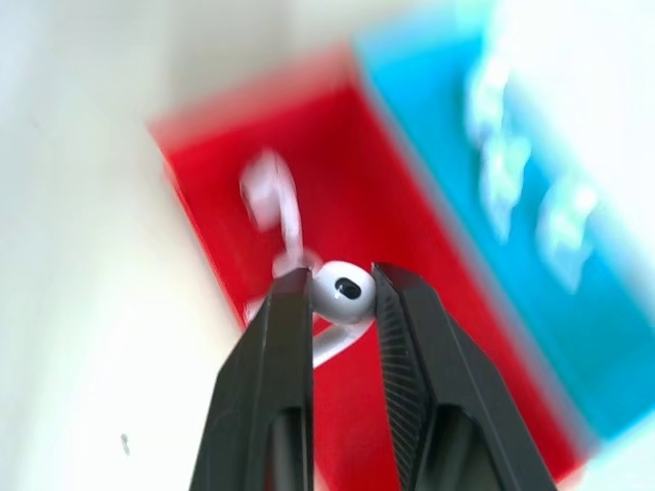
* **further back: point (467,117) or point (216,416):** point (467,117)
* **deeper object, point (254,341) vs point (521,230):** point (521,230)
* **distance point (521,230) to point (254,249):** 5.9 inches
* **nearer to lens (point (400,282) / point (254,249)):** point (400,282)
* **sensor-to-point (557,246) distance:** 9.0 inches
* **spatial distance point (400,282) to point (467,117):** 7.5 inches
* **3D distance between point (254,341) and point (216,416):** 0.5 inches
